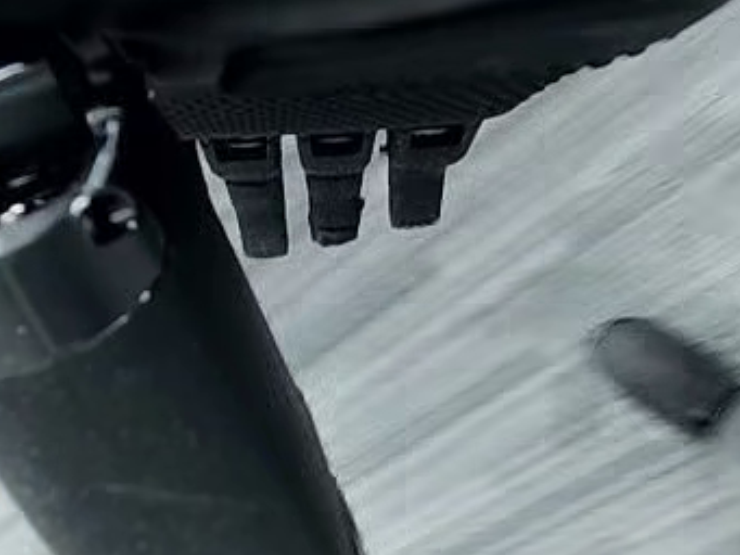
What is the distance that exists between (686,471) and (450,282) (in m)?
0.25

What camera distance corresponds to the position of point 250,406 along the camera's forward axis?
0.08 m

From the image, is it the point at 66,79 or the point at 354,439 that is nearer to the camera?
the point at 66,79

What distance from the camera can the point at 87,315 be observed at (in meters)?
0.06

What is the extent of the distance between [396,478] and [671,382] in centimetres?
26.4

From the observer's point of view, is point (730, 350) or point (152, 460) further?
point (730, 350)

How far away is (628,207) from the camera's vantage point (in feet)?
2.06

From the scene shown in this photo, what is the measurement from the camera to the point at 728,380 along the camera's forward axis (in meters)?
0.57

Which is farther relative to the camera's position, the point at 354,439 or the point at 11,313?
the point at 354,439

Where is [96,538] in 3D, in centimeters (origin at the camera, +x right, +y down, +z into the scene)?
(-3.2, 3.1, 7.4)

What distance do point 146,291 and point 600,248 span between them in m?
0.61

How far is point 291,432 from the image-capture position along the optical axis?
8.5 cm

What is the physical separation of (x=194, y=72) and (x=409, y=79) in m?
0.02

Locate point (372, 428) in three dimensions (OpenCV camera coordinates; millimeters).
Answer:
(-2, 156, 692)

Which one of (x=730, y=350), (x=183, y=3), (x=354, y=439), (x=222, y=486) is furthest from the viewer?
(x=354, y=439)

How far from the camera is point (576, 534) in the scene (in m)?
0.62

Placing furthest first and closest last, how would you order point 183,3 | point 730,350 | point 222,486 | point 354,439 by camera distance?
point 354,439 > point 730,350 > point 222,486 > point 183,3

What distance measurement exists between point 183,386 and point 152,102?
31 mm

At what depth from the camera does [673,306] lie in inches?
23.98

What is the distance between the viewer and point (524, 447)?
0.64 metres

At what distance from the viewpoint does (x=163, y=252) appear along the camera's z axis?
6.6 centimetres

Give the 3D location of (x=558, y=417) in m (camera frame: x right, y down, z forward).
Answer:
(0.164, 0.127, 0.633)

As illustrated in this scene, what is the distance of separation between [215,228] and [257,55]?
0.02m
